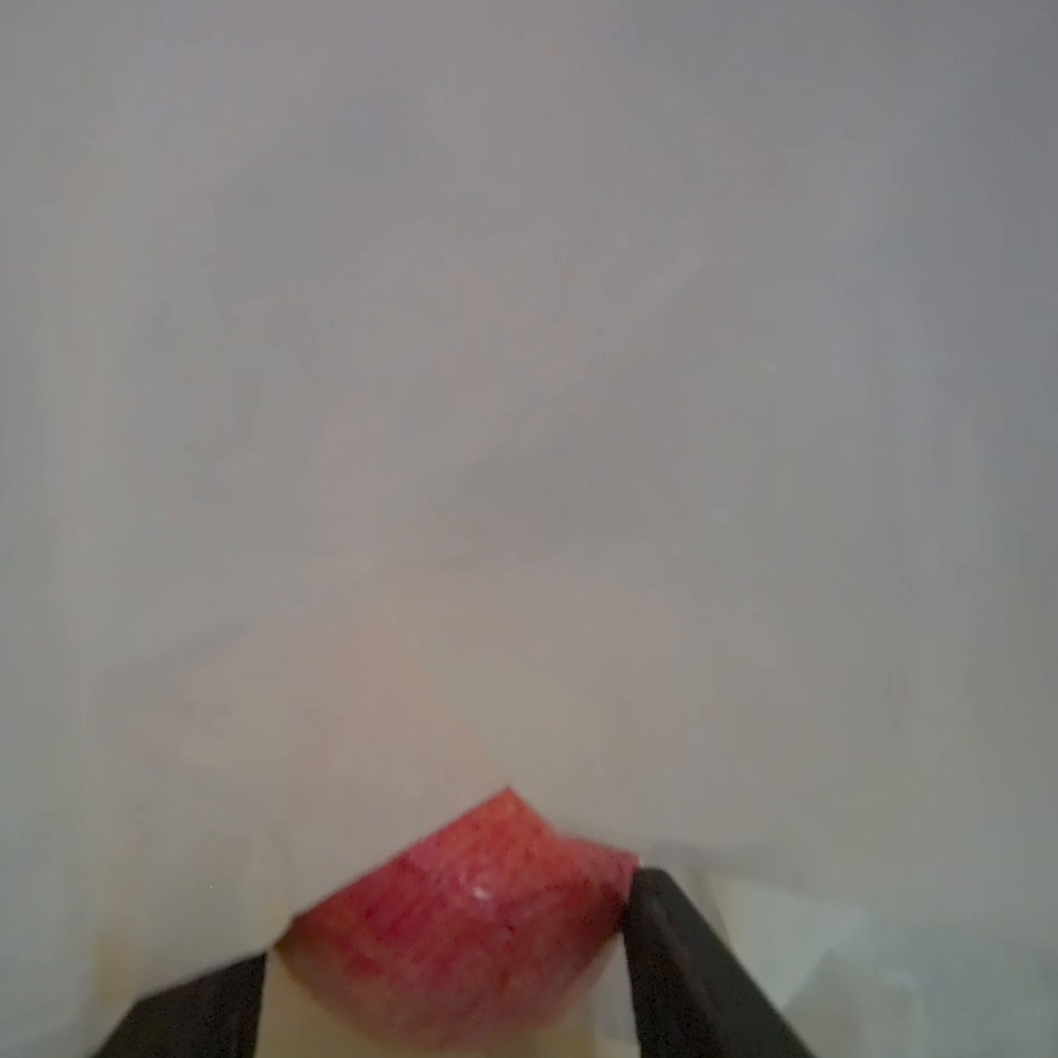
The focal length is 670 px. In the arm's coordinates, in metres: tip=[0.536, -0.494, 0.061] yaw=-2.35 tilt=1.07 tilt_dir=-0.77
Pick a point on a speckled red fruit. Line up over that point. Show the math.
Speckled red fruit: at (460, 930)
Spot straight below the gripper: (444, 907)
Error right in the image ≈ 0.002 m
Error up in the image ≈ -0.004 m
Image right, in the arm's axes = (cos(yaw), sin(yaw)) = (cos(-2.35), sin(-2.35)) = (-0.703, -0.711)
Image up, in the arm's axes = (-sin(yaw), cos(yaw)) = (0.711, -0.703)
Move = error right × image right + error up × image up = 0.002 × (-0.703, -0.711) + (-0.004) × (0.711, -0.703) = (-0.004, 0.001) m
Target = tip + move = (0.536, -0.494) + (-0.004, 0.001) = (0.532, -0.493) m
Distance to move = √((-0.004)² + 0.001²) = 0.004 m
Lined up before moving (within 0.02 m)? 0.004 < 0.02, so yes
